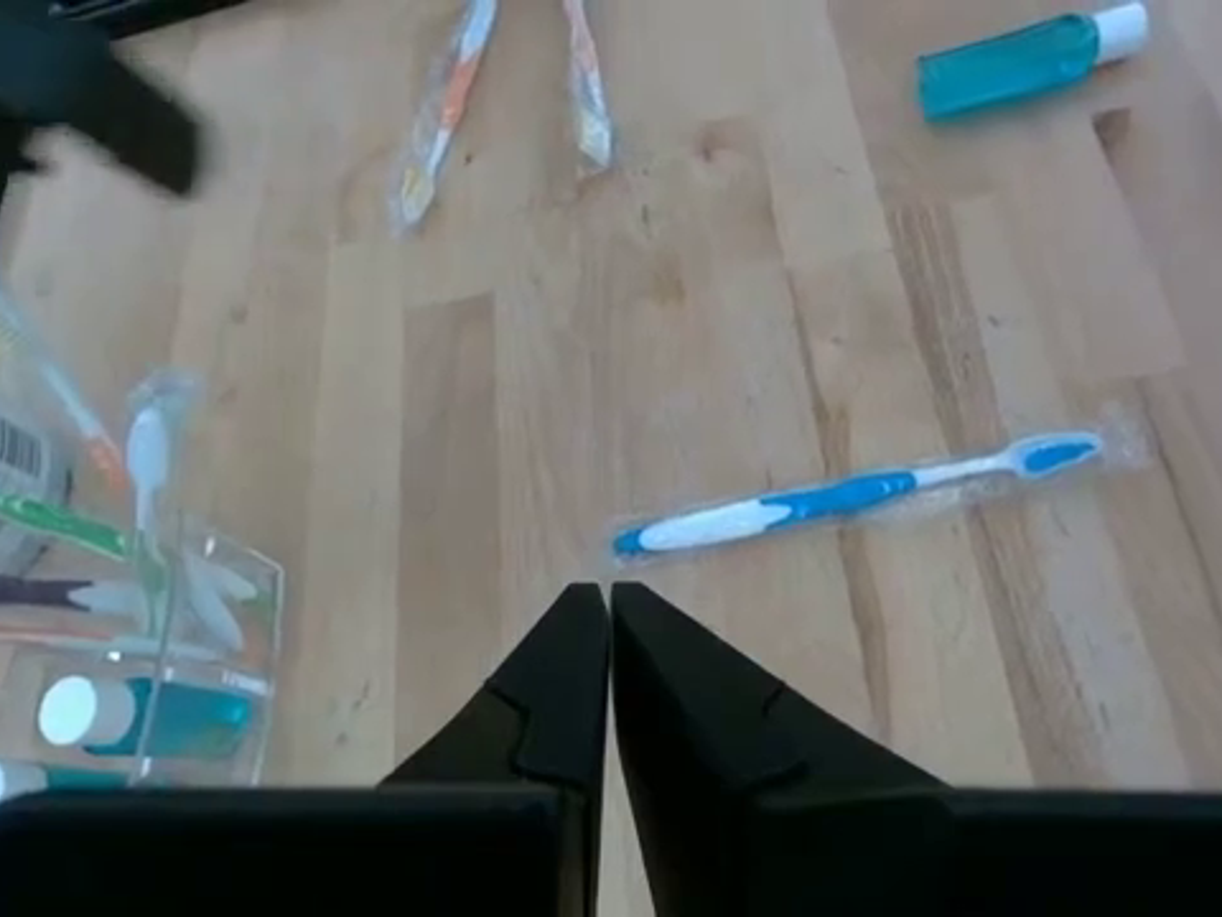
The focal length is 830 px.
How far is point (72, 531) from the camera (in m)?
0.324
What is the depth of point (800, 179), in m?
0.395
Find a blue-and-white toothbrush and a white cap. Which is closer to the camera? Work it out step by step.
Blue-and-white toothbrush: at (1052, 454), depth: about 30.4 cm
White cap: at (90, 704), depth: about 27.3 cm
Compare the depths: 27.3 < 30.4
Answer: white cap
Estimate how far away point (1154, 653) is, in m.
0.282
